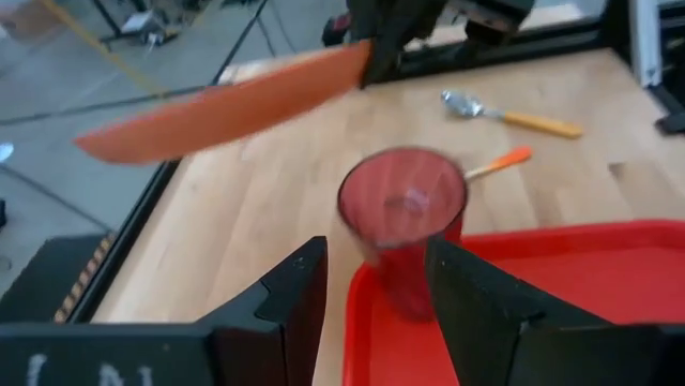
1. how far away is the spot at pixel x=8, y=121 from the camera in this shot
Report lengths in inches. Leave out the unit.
139.1
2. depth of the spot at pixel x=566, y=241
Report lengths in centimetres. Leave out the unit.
34.2
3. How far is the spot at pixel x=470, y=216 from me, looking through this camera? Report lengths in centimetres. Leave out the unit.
40.3
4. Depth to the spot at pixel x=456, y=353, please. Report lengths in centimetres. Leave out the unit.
8.5
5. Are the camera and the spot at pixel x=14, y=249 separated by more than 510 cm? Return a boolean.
false
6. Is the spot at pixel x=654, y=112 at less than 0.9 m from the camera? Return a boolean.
true
